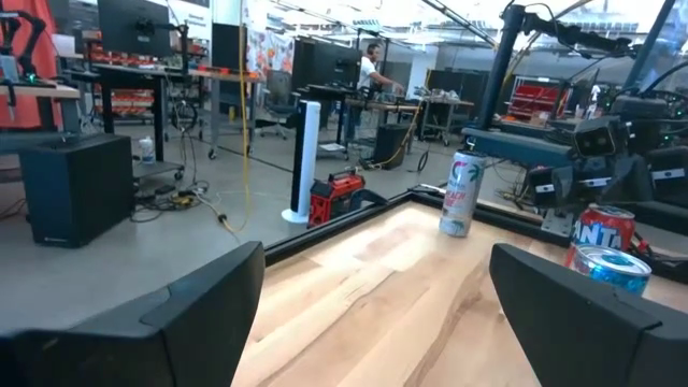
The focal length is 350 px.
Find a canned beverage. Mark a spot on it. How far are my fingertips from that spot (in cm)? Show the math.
Where the fingertips would meet: at (379, 257), depth ≈ 11.0 cm
Canned beverage: at (467, 172), depth ≈ 62.0 cm
Forward = object depth - fingertip depth = 62.0 - 11.0 = 51.0 cm
Right of the fingertips ≈ 20.4 cm
Down from the fingertips ≈ -6.2 cm
Distance = √(forward² + right² + down²) = √(51.0² + 20.4² + (-6.2)²) = 55.3 cm
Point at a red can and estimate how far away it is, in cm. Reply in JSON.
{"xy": [605, 225], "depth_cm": 47.4}
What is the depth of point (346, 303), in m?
0.406
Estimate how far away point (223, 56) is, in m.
3.695
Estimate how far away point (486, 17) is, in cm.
500.5
